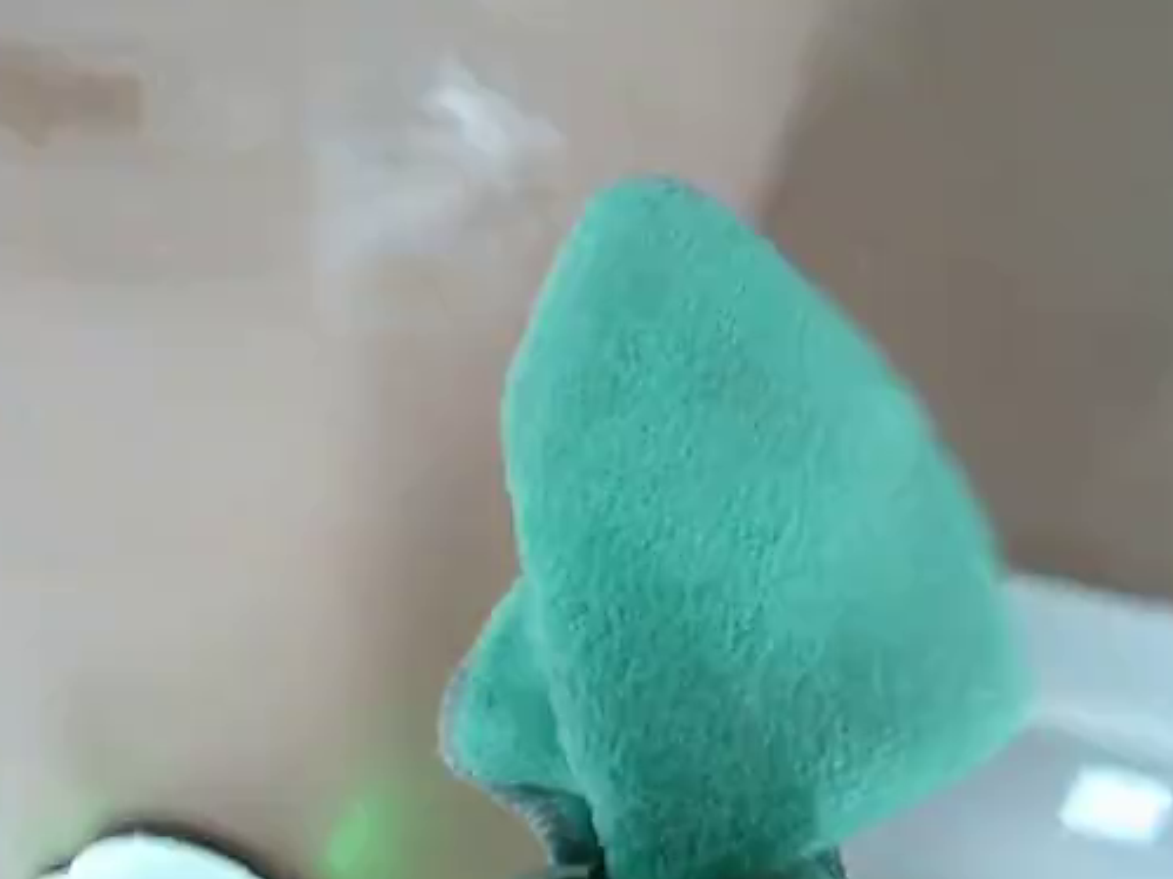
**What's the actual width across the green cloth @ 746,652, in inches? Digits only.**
4

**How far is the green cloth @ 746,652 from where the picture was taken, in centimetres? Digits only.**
13

